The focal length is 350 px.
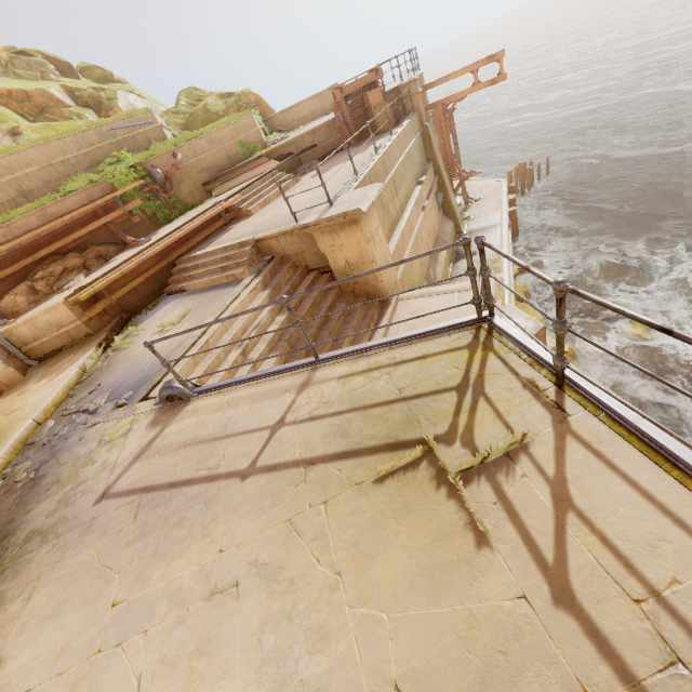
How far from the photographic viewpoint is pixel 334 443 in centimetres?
338

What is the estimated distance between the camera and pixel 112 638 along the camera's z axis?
2.71 metres

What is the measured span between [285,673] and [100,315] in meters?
9.26

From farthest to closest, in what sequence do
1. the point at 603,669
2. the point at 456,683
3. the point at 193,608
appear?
the point at 193,608
the point at 456,683
the point at 603,669

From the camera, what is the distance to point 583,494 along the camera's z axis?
2266 mm

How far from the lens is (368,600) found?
2.26 m

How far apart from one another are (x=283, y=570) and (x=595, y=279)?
16.5 meters

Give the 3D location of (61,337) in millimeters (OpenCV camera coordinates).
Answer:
(-7064, -201, 8578)

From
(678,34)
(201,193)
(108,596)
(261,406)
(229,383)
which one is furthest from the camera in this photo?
(678,34)

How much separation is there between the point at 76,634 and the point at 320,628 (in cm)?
222

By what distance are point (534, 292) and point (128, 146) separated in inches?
704

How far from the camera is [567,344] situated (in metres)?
11.6

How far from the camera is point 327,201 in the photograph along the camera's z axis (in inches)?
302

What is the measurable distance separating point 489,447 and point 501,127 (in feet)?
162

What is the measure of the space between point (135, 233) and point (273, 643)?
1302 centimetres

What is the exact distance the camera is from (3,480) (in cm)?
523

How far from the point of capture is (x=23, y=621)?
3152 millimetres

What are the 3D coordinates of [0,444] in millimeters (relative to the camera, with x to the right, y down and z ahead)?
(-5815, 1665, 5824)

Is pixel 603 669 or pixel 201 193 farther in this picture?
pixel 201 193

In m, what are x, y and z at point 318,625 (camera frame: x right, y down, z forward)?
(-0.18, 1.83, 2.26)

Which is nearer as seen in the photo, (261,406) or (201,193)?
(261,406)

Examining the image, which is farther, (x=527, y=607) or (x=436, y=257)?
(x=436, y=257)

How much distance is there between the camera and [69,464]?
4887mm
